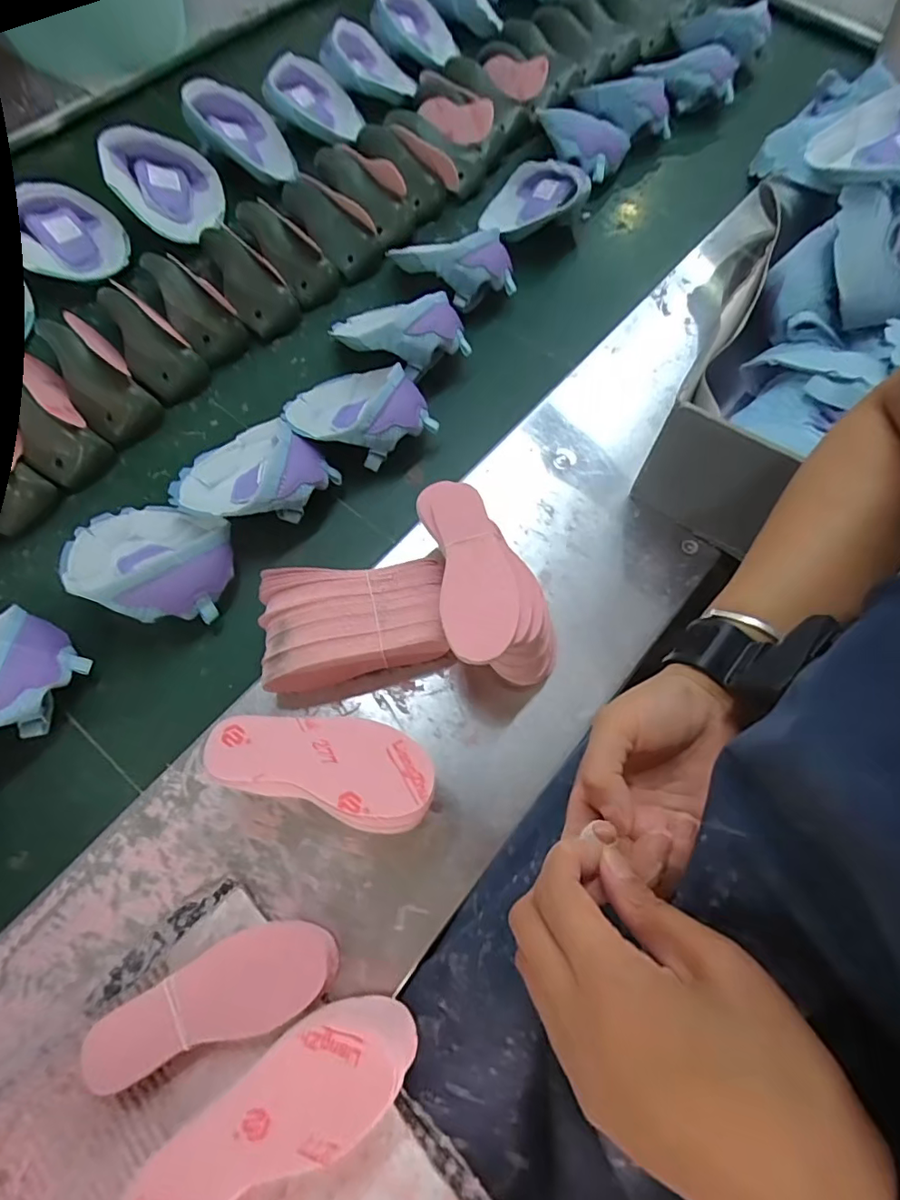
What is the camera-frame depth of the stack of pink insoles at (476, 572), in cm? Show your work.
Opposite edges: (464, 484), (511, 685)
True size parallel to the image plane ≈ 17.4 cm
Size in pixels = √((511 - 464)² + (685 - 484)²) = 206 px
Focal length ≈ 540 px
Distance = focal length × true size / size in pixels = 540 × 17.4 / 206 = 45.6 cm
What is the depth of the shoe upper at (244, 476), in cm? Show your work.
Opposite edges: (172, 483), (340, 482)
True size parallel to the image plane ≈ 16.2 cm
Size in pixels = √((340 - 172)² + (483 - 482)²) = 168 px
Distance = focal length × true size / size in pixels = 540 × 16.2 / 168 = 52.1 cm
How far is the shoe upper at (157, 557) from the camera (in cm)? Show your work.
Opposite edges: (59, 565), (233, 565)
True size parallel to the image plane ≈ 15.8 cm
Size in pixels = 233 - 59 = 174 px
Distance = focal length × true size / size in pixels = 540 × 15.8 / 174 = 49.0 cm
